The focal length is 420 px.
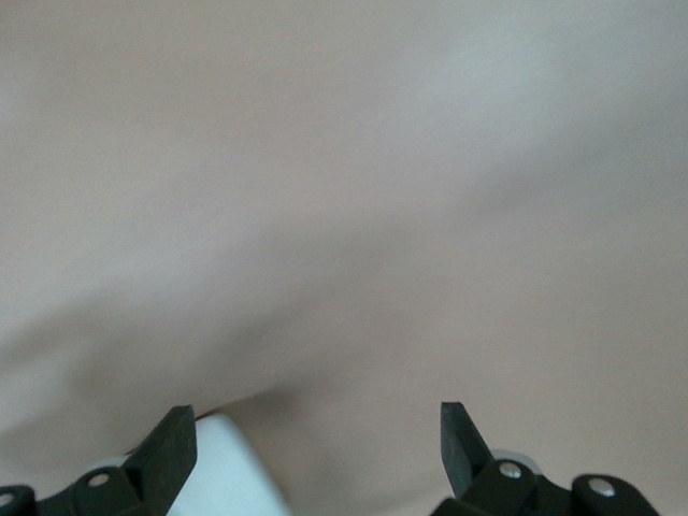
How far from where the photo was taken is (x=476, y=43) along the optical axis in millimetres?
310

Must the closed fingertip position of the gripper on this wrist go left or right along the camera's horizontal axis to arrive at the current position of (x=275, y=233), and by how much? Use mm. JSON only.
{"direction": "left", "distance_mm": 50}

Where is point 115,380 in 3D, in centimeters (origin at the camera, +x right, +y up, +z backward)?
(-22.4, -11.7, -40.0)

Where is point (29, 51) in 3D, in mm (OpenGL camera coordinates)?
(-260, 171, -339)

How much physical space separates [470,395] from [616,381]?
124mm

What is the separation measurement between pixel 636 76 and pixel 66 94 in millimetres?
451

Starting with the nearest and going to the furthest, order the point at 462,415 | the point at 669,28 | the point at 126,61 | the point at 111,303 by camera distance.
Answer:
the point at 462,415, the point at 669,28, the point at 126,61, the point at 111,303

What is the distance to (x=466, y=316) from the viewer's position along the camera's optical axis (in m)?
0.356

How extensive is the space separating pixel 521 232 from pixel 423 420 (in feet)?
0.622

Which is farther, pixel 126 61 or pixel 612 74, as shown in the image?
pixel 126 61

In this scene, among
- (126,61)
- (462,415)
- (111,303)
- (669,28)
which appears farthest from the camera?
(111,303)

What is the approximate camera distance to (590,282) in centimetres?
33.9

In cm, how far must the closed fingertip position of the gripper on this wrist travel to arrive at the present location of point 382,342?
20.9

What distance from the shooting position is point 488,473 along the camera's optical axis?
0.105 meters

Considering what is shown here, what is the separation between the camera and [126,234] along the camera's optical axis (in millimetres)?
365

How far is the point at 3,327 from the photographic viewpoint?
1.303 feet

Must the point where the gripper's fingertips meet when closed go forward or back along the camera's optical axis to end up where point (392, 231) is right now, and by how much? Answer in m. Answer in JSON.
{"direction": "forward", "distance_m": 0.183}

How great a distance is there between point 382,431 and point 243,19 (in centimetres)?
37.3

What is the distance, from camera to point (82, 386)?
1.324ft

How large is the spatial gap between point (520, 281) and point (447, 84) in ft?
0.553

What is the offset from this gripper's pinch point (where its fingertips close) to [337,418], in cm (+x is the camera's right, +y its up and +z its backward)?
(0.2, -8.8, -22.3)

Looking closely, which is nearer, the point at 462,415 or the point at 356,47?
the point at 462,415

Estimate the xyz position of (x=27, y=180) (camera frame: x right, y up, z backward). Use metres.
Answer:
(-0.286, 0.071, -0.369)

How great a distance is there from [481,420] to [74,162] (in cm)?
42.6

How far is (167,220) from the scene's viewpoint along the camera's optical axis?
0.358 m

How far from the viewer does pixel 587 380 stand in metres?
0.356

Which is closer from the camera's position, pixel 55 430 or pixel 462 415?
pixel 462 415
